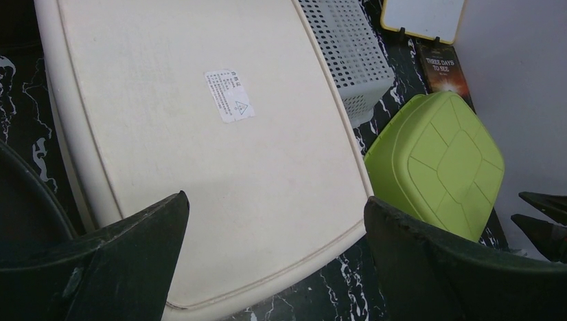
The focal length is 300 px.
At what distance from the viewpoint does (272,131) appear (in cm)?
26.2

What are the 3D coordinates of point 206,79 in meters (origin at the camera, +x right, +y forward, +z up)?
(-0.064, 0.245, 0.067)

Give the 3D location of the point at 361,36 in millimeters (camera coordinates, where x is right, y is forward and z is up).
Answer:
(137, 520, 216)

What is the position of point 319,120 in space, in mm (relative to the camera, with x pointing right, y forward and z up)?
(34, 291, 39)

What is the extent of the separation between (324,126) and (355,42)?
28.4 cm

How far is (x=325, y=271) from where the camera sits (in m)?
0.468

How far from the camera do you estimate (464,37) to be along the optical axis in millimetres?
819

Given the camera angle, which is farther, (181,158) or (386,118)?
(386,118)

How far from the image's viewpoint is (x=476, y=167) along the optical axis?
0.609m

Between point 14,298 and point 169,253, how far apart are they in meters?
0.072

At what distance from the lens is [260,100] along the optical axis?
0.870 feet

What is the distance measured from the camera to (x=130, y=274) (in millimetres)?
92

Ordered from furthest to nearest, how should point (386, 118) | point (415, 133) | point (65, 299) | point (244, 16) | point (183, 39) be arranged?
point (386, 118), point (415, 133), point (244, 16), point (183, 39), point (65, 299)

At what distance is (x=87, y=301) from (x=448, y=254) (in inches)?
3.59

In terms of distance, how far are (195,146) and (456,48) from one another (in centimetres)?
88.5

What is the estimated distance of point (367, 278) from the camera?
1.653 feet

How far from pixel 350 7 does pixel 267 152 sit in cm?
40.4

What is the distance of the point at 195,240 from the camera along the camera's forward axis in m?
0.205

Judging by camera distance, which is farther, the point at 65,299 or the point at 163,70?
the point at 163,70

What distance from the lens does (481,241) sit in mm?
687

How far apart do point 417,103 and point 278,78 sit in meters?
0.483

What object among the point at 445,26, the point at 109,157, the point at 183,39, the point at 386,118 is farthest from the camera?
the point at 445,26

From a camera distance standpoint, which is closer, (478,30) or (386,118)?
(386,118)
